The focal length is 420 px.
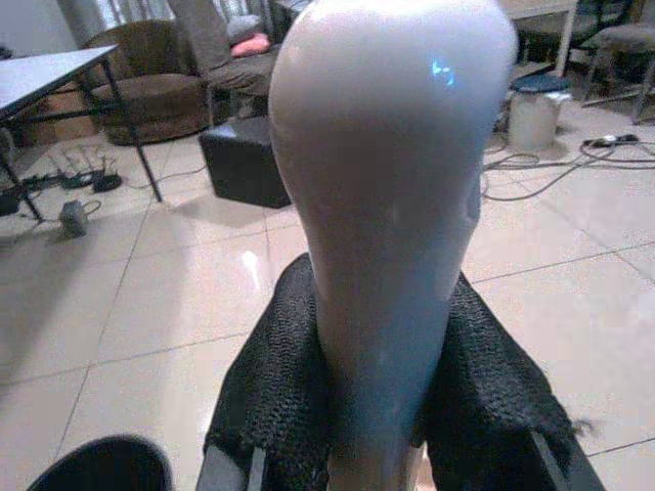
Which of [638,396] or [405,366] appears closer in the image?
[405,366]

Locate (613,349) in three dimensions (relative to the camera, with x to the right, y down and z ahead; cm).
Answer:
(66.0, 24.1, 96.8)

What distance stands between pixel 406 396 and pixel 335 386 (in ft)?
0.035

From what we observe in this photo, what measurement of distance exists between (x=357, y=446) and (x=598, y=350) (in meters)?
1.117

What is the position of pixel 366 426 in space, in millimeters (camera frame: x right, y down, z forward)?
(5, 27, 63)

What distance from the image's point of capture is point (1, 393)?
1.054 metres

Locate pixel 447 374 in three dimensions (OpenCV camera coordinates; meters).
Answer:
(0.018, 0.020, 0.063)

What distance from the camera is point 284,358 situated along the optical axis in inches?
2.40

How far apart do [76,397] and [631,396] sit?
127.5 centimetres

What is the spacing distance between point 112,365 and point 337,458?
120.6 cm

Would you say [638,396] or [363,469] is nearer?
[363,469]

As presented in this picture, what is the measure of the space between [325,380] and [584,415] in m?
1.012

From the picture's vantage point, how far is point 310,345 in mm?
63

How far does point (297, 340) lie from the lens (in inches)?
2.49

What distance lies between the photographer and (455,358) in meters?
0.062

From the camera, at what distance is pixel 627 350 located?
0.962 m

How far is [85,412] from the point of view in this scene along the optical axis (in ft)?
3.220

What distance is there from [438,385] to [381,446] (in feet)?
0.044

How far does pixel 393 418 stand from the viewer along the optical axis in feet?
0.203

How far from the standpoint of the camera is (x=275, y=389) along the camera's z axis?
59mm

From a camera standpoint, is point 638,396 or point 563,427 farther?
point 638,396
